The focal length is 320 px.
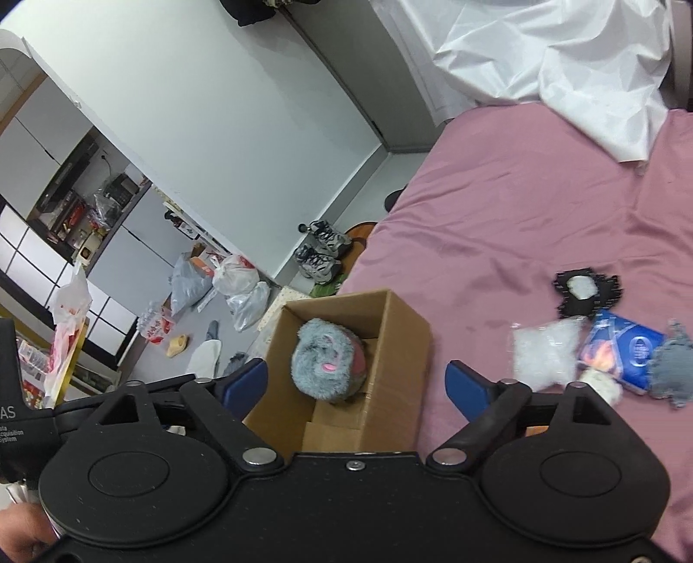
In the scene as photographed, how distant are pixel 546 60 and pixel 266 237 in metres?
1.21

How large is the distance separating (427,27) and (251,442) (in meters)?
0.72

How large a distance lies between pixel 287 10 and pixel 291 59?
0.26 metres

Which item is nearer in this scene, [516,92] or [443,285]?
[443,285]

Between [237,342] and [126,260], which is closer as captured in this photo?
[237,342]

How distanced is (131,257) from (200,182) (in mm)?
1297

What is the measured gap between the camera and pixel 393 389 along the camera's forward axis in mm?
260

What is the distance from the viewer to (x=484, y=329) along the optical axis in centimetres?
30.9

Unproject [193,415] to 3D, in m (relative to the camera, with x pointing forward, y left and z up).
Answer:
(0.071, 0.041, -0.033)

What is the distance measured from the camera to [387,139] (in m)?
1.56

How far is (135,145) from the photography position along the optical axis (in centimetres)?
91.2

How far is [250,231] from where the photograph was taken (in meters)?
1.30

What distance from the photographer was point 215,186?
116.1 centimetres

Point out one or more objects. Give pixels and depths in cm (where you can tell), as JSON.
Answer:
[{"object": "clear white packet", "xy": [544, 353]}, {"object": "blue packet", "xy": [628, 351], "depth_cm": 18.4}, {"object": "pink sheet", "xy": [498, 195], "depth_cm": 39.4}]

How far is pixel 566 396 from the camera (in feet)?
0.25

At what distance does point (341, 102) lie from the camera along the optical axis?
1392mm

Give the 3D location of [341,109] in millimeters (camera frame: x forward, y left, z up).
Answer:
(1399, 66, 845)

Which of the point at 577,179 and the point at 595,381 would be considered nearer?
the point at 595,381
